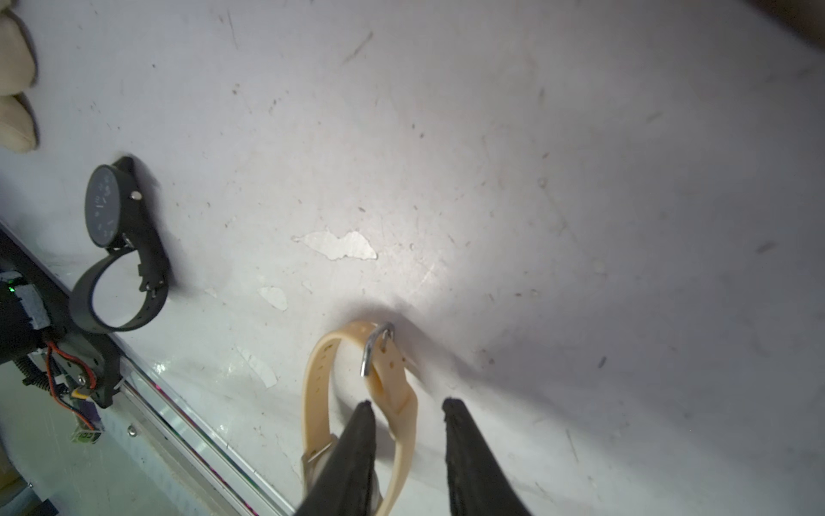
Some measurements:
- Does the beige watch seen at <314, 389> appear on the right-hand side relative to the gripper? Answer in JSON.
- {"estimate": false}
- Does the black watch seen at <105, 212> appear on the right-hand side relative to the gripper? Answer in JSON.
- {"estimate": false}
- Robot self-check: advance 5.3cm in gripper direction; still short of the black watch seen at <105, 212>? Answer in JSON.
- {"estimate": true}
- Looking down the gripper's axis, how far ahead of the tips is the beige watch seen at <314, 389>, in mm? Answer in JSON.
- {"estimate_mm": 26}
